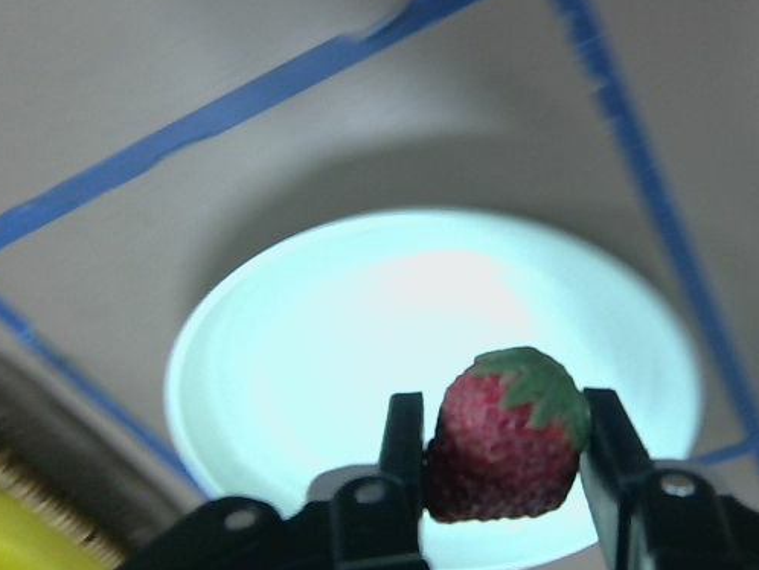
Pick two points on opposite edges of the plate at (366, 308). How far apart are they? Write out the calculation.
Actual size ~ 17.8 cm
Edges: (166, 389), (672, 313)
Size in the image = sqrt((672 - 166)**2 + (389 - 313)**2) = 512 px
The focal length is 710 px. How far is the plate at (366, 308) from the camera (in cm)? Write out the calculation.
Distance = focal length * actual size / size in the image = 710 * 17.8 / 512 = 24.7 cm
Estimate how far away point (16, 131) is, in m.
0.22
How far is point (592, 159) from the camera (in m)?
0.23
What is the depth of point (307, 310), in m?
0.26
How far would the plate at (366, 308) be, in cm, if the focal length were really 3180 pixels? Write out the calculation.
Distance = focal length * actual size / size in the image = 3180 * 17.8 / 512 = 110.6 cm
